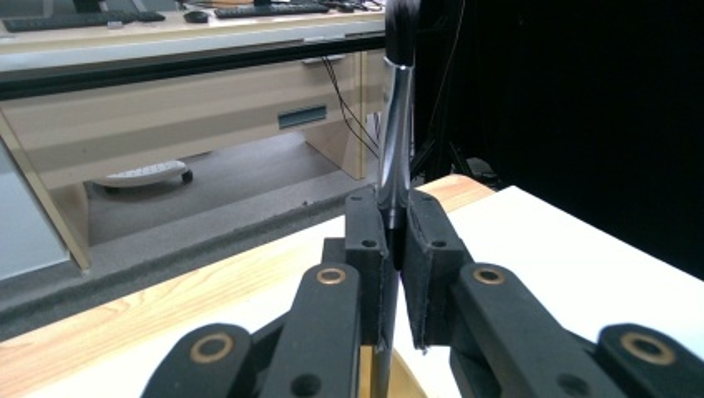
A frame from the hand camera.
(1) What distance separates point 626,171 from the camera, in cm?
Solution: Approximately 98.4 centimetres.
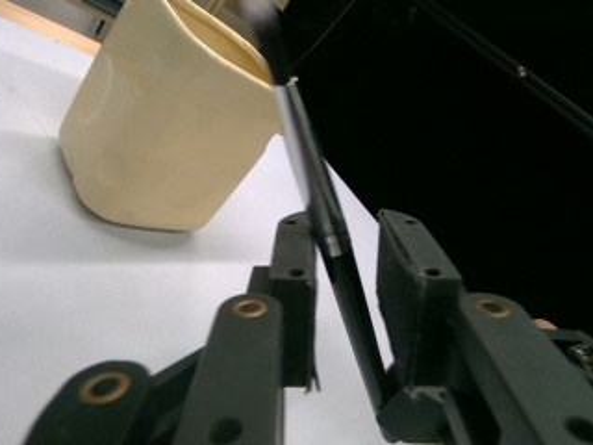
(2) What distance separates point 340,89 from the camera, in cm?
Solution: Approximately 142.2 centimetres.
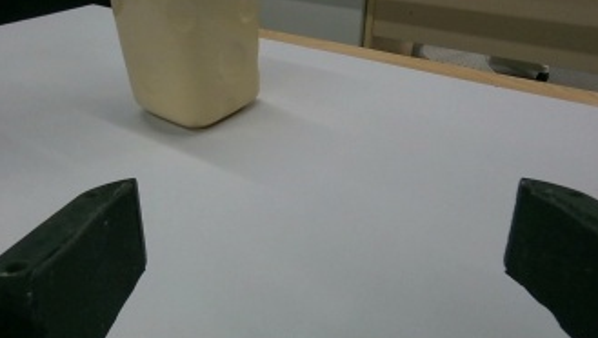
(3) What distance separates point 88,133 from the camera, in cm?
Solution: Approximately 28.8 centimetres.
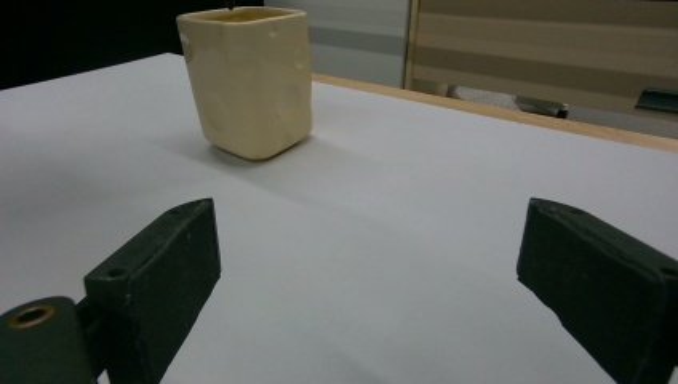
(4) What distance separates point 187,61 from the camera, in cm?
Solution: Approximately 27.2 centimetres.
